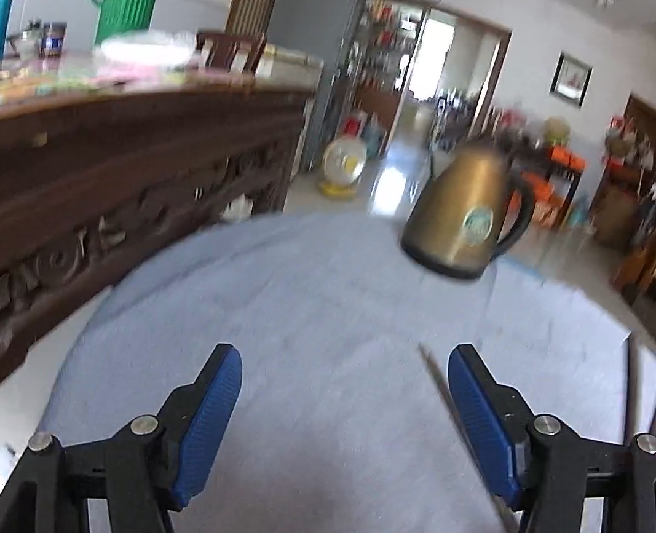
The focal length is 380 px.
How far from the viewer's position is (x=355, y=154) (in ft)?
8.386

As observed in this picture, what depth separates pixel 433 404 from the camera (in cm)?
34.4

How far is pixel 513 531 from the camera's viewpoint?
0.224 m

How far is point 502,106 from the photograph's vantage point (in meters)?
3.960

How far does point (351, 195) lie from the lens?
276.9 centimetres

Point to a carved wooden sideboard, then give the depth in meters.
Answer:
[35, 213], 0.239 meters

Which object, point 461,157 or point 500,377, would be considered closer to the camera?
point 500,377

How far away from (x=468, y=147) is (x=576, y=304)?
0.387 metres

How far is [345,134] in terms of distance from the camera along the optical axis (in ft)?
13.041

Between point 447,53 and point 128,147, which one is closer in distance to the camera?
point 128,147

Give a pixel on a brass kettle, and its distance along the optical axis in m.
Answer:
(466, 216), 0.548 m

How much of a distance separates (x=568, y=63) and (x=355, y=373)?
195.72 inches

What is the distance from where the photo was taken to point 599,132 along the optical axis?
12.167 ft

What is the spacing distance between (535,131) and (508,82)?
689mm

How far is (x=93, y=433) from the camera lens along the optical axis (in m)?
0.225

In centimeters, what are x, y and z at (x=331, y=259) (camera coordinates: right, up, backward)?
(0.4, 1.1, -55.3)

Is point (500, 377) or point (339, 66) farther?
point (339, 66)

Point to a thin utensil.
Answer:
(442, 381)

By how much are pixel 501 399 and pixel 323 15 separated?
3.025 meters

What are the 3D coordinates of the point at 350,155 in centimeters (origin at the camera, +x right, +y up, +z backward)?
(15.1, 77.0, -253.9)
